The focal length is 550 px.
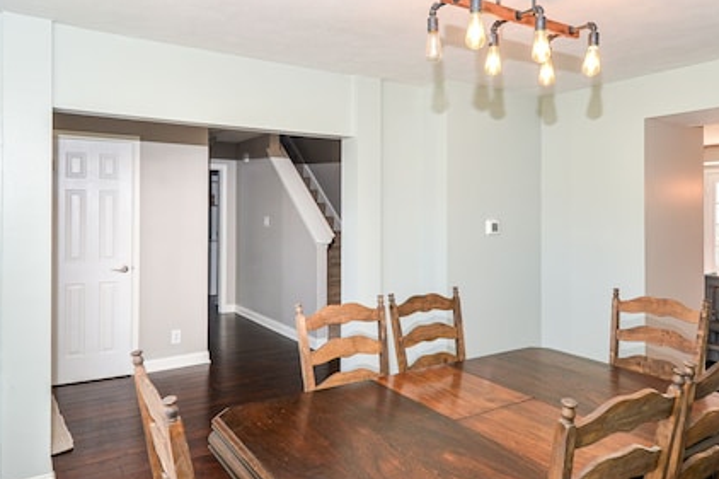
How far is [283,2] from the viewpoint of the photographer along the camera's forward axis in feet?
7.93

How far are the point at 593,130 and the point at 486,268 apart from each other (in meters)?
1.33

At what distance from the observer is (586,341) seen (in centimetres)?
420

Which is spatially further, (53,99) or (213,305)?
(213,305)

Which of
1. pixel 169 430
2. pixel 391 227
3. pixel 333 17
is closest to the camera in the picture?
pixel 169 430

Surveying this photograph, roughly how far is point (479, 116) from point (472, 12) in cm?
268

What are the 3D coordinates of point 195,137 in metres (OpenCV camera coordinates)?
(-1.47, -0.92, 4.87)

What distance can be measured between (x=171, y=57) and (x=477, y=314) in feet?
9.08

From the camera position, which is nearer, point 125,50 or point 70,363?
point 125,50

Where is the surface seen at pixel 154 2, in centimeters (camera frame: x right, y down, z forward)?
(-93, -107, 243)

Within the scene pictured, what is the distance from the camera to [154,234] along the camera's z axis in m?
4.78

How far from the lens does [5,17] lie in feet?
8.50

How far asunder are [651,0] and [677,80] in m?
1.40

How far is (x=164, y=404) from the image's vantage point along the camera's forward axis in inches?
45.9

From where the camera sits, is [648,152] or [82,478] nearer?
[82,478]

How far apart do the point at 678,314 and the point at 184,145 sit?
13.1 feet

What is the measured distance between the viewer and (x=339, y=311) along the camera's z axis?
2.40m

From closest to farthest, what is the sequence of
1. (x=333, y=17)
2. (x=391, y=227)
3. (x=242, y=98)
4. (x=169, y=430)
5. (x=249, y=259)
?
(x=169, y=430), (x=333, y=17), (x=242, y=98), (x=391, y=227), (x=249, y=259)

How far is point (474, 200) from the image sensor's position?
414 centimetres

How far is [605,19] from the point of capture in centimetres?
256

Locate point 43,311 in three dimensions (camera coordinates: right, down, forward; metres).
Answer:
(-1.57, 0.35, 2.77)

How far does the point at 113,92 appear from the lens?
292 centimetres

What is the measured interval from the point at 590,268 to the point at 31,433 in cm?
372
